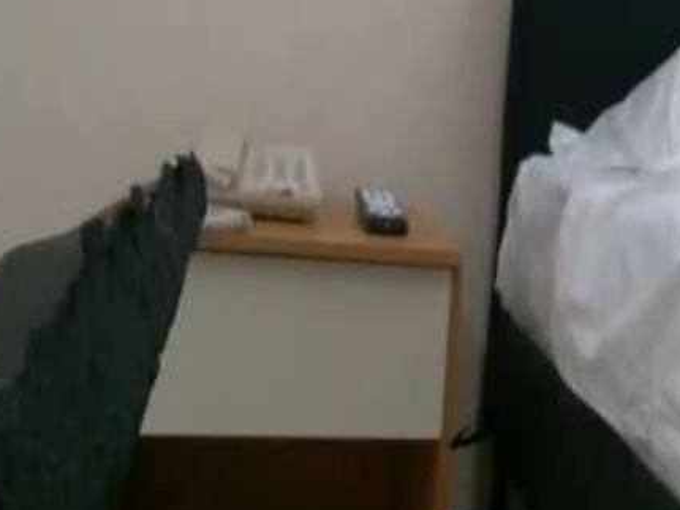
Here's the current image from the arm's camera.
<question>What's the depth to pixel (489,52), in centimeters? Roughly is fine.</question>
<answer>Approx. 111 cm.</answer>
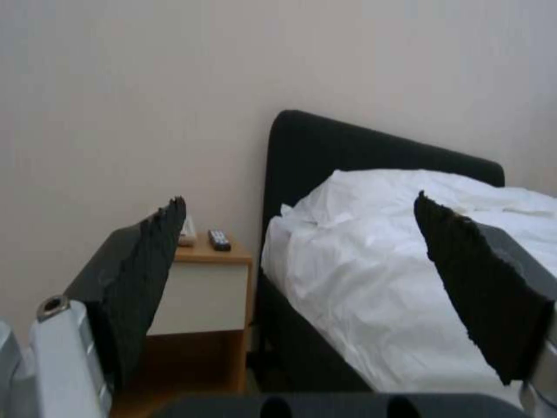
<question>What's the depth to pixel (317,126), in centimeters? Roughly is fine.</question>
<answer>Approx. 109 cm.</answer>
